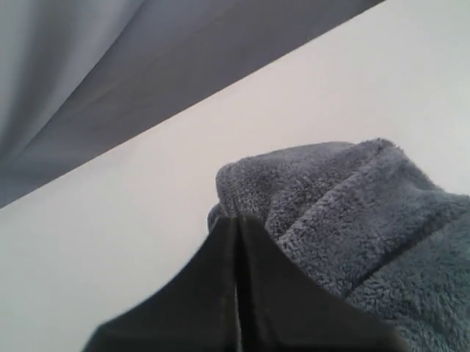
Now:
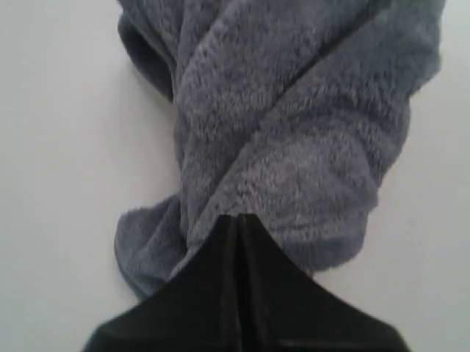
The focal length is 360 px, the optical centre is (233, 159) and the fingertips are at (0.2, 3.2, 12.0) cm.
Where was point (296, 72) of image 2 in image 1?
[363, 273]
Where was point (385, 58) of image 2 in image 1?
[443, 272]
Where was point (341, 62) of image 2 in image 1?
[403, 270]
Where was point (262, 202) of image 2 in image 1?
out of view
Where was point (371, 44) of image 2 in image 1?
[429, 258]
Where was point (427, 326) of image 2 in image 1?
out of view
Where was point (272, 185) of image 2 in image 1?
out of view
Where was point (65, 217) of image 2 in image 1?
out of view
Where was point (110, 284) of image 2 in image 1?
out of view
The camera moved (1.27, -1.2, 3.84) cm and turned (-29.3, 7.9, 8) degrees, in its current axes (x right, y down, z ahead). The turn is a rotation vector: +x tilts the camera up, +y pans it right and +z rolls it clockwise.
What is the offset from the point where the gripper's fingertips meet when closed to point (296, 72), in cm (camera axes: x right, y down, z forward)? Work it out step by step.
Match in image 1: (363, 273)
Lens distortion: small, but the parallax is too slight for a reliable depth
Estimated depth ≈ 16.5 cm
Right of the camera = (x − centre x) × depth / focal length = (296 − 233) × 16.5 / 360 = 2.9 cm
Down from the camera = (y − centre y) × depth / focal length = (72 − 159) × 16.5 / 360 = -4.0 cm
From the fingertips = (right, down, depth) − fingertips = (2.9, -4.0, 16.5) − (0.2, 3.2, 12.0) = (2.7, -7.2, 4.5) cm
Between the fingers? no
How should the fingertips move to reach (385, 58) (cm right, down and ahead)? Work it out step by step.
Match in image 1: (443, 272)
Lens distortion: small
Corrected for the turn = (443, 272) rotated by (29.3, -7.9, -8) degrees = (379, 57)
Shift in x = 379 − 385 = -6 px, too small to triangulate
Estimated depth ≈ 15.9 cm
Right of the camera = (x − centre x) × depth / focal length = (385 − 233) × 15.9 / 360 = 6.7 cm
Down from the camera = (y − centre y) × depth / focal length = (58 − 159) × 15.9 / 360 = -4.5 cm
From the fingertips = (right, down, depth) − fingertips = (6.7, -4.5, 15.9) − (0.2, 3.2, 12.0) = (6.5, -7.7, 3.9) cm
Between the fingers? no
